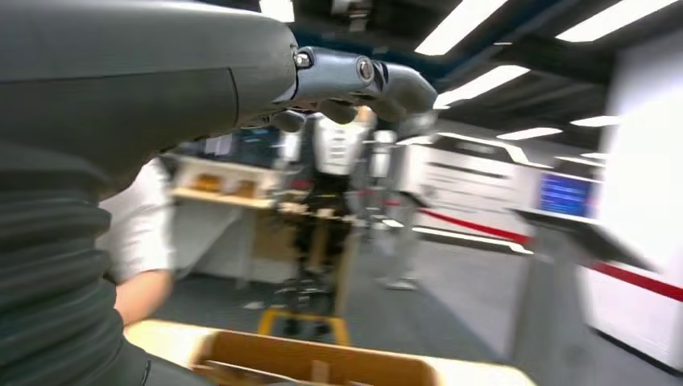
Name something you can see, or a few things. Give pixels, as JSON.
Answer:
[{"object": "box", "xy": [314, 363]}]

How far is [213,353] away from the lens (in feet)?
0.958

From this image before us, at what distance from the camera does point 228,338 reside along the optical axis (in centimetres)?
29.6

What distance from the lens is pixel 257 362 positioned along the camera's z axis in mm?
298
